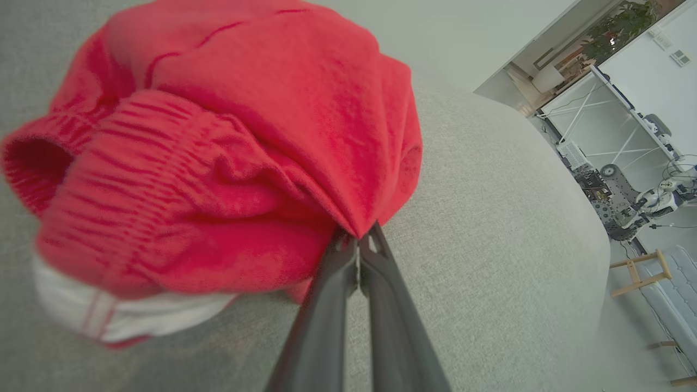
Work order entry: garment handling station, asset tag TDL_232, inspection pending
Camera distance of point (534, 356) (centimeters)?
21.1cm
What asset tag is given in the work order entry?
TDL_232
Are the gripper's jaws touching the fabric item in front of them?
Yes, at its edge
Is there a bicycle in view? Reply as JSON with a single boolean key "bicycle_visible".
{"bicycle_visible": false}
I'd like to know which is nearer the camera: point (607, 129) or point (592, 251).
point (592, 251)
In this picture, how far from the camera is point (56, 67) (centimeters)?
14.1cm
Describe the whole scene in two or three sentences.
A dark two-fingered gripper holds the edge of a crumpled red cloth item with a ribbed band and a white section, resting on a grey surface. In the tilted background at the right are pale walls, robotic equipment, a wooden stool-like piece of furniture and some green plants.
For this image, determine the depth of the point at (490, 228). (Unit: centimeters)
26.7cm
